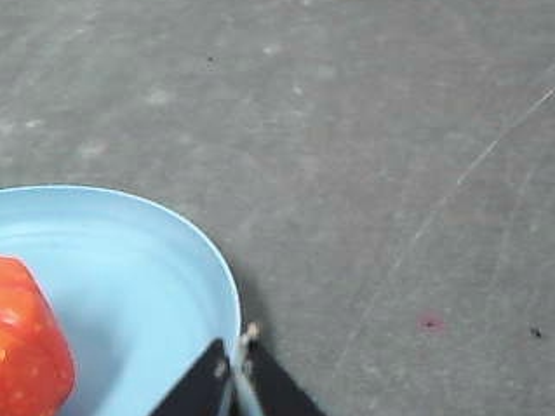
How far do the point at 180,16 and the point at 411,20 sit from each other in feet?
0.55

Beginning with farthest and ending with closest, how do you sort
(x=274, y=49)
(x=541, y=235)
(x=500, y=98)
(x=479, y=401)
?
(x=274, y=49) > (x=500, y=98) > (x=541, y=235) > (x=479, y=401)

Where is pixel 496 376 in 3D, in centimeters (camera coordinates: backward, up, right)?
(-27.4, -5.8, 7.5)

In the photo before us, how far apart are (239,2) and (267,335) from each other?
34.5 centimetres

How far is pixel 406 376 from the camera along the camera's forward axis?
277mm

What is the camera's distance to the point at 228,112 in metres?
0.44

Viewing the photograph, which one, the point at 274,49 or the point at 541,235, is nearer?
the point at 541,235

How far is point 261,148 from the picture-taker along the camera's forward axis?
1.338 ft

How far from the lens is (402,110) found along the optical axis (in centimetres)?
42.6

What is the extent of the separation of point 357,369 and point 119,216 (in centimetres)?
12.5

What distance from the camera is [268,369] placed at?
116 millimetres

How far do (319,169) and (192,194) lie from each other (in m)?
0.06

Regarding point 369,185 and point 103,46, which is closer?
point 369,185

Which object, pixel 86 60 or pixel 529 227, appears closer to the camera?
pixel 529 227

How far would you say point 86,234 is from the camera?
1.125ft

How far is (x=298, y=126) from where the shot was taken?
423 millimetres

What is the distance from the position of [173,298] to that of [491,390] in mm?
123

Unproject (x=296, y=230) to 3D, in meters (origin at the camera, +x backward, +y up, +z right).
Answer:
(-0.349, -0.010, 0.008)

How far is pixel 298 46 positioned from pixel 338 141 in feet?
0.41

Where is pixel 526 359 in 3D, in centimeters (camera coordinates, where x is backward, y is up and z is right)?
(-27.9, -5.3, 8.6)

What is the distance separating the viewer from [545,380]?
27.1cm

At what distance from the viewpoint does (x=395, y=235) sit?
34.0 centimetres

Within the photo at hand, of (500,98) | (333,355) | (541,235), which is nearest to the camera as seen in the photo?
(333,355)
